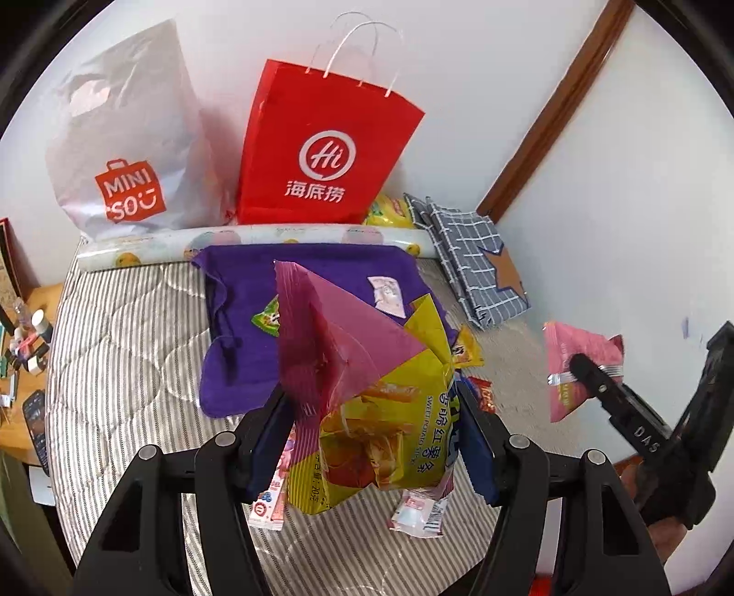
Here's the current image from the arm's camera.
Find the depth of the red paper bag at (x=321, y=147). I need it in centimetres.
34.7 cm.

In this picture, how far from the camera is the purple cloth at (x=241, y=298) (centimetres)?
33.9 cm.

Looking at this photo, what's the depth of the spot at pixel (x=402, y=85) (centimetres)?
40.2 cm.

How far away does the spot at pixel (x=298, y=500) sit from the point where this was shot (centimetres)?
9.8 cm.

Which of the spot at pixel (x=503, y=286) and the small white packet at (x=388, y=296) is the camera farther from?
The spot at pixel (x=503, y=286).

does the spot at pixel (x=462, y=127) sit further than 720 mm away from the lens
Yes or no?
No.

